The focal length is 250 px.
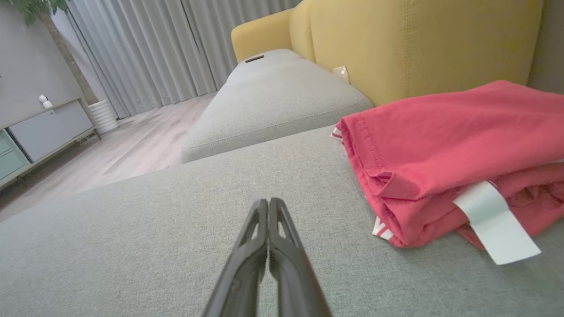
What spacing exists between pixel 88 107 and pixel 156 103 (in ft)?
3.64

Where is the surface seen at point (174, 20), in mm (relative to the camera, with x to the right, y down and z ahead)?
(-1402, -1790, 3364)

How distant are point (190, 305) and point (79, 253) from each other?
0.624 ft

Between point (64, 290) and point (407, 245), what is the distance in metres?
0.32

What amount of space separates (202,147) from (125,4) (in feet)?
12.05

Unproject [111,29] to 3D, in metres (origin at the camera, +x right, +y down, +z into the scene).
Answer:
(-2.254, -1.715, 3.342)

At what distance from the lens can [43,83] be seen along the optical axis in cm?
261.5

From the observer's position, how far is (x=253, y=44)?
2778 millimetres

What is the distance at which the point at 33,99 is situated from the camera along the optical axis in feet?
7.96

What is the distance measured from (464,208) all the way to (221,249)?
192mm

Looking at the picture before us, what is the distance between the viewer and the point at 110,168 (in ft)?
5.83

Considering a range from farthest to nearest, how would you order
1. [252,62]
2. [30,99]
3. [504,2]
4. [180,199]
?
[30,99]
[252,62]
[504,2]
[180,199]

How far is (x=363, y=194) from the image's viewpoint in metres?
0.25

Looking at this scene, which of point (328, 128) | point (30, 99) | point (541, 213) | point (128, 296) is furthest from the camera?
point (30, 99)

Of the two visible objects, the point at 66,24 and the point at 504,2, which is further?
the point at 66,24

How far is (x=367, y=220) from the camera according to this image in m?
0.22

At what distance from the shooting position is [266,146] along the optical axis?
1.430 feet

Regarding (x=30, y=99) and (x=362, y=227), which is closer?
(x=362, y=227)

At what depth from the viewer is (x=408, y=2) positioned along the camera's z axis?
0.53 metres

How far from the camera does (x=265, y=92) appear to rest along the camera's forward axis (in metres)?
0.85

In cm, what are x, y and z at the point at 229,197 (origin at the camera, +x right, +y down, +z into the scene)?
(-6.3, 4.6, 29.7)

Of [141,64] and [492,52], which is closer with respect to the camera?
[492,52]

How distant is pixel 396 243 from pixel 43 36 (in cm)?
414.3
